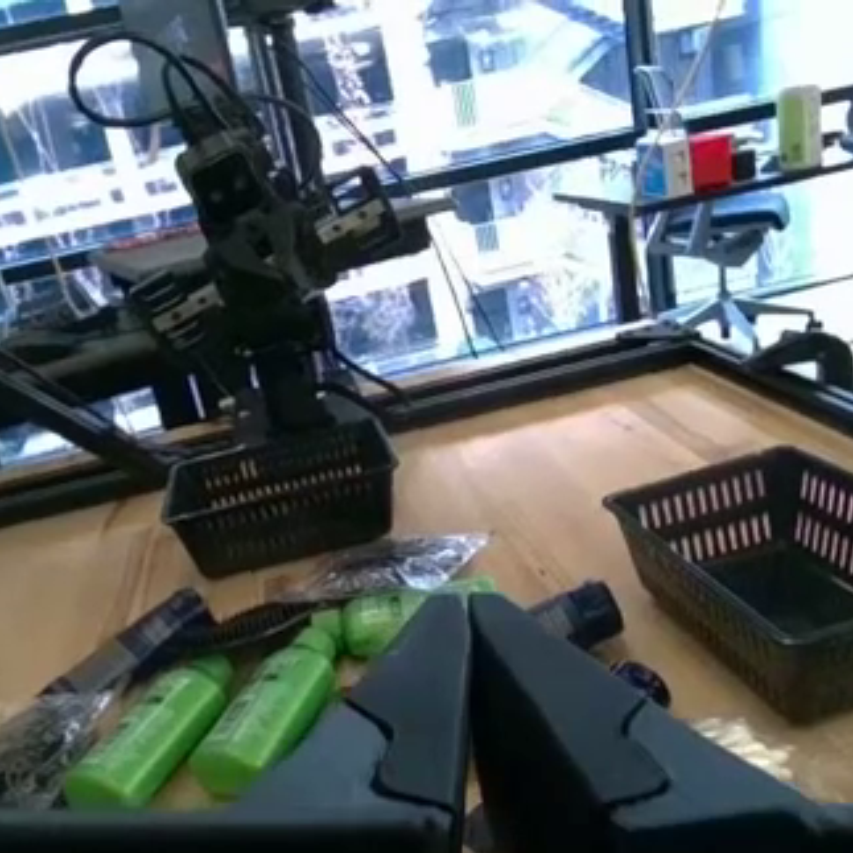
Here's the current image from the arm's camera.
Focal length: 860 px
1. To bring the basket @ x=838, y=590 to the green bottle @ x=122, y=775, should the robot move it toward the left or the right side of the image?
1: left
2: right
1
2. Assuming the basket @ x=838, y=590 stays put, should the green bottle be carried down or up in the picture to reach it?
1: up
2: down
1
